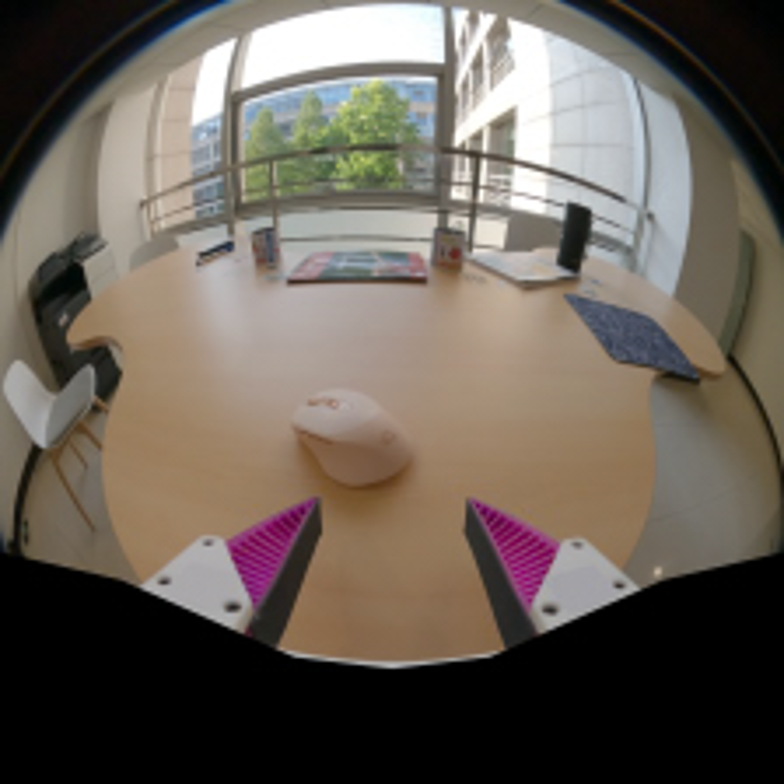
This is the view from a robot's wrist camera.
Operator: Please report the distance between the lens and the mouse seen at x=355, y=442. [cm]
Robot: around 22.5 cm
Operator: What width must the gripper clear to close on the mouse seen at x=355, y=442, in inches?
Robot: around 2.5 in
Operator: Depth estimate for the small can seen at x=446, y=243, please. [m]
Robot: around 0.579 m
